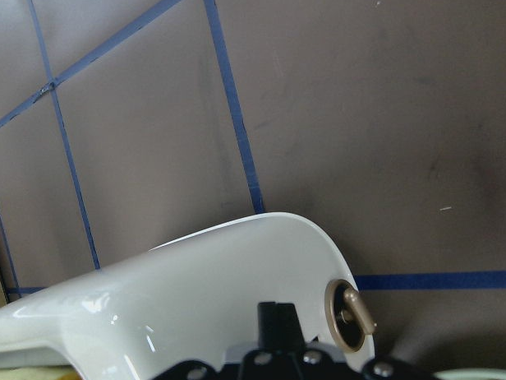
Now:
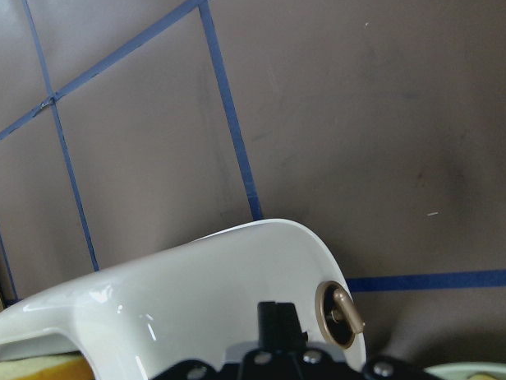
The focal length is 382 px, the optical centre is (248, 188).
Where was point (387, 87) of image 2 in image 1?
[399, 71]
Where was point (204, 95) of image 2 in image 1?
[206, 80]
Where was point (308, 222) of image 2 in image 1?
[312, 215]
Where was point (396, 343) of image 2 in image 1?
[403, 345]
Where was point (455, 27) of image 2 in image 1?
[476, 5]
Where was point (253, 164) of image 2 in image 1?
[255, 153]
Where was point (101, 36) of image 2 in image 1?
[101, 18]
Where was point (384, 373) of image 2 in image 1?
on the gripper
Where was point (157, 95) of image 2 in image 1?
[157, 80]
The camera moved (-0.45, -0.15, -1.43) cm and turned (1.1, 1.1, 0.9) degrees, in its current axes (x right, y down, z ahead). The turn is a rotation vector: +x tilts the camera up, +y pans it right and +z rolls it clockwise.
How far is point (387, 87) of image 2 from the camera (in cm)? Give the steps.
Match in image 1: (399, 71)
Lens distortion: small
With the camera's turn undone = (399, 71) rotated by (-1.1, -1.1, -0.9) degrees = (388, 78)
Parallax in y = 78 - 87 = -9 px, too small to triangulate
Depth ≈ 23.3 cm
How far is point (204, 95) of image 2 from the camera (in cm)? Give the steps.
Match in image 1: (206, 80)
Lens distortion: small
With the camera's turn undone = (206, 80) rotated by (-1.1, -1.1, -0.9) degrees = (197, 88)
Parallax in x = 197 - 204 = -7 px, too small to triangulate
Depth ≈ 31.4 cm
